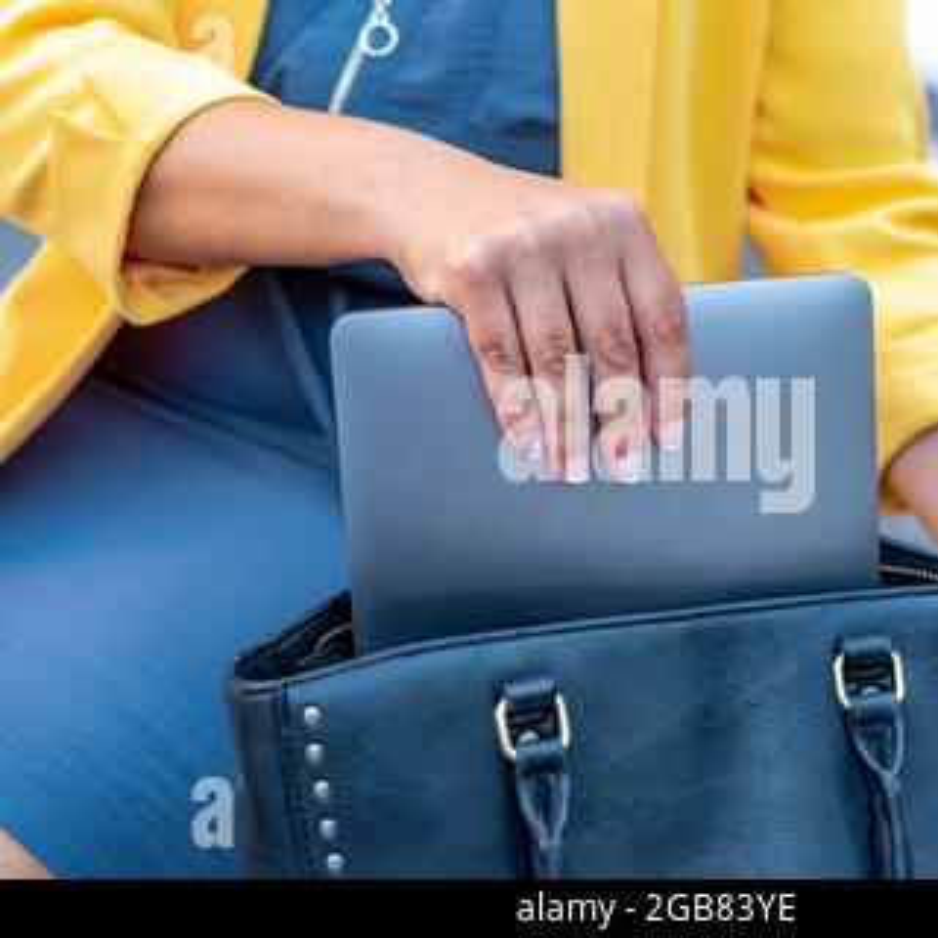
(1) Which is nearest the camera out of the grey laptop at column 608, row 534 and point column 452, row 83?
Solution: The grey laptop at column 608, row 534
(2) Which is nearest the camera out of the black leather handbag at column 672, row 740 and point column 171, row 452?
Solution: The black leather handbag at column 672, row 740
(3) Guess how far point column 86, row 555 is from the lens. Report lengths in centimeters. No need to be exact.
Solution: 147 centimeters
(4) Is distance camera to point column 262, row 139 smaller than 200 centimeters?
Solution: Yes
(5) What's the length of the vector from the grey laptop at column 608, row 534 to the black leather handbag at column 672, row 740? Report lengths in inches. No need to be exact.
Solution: 3 inches
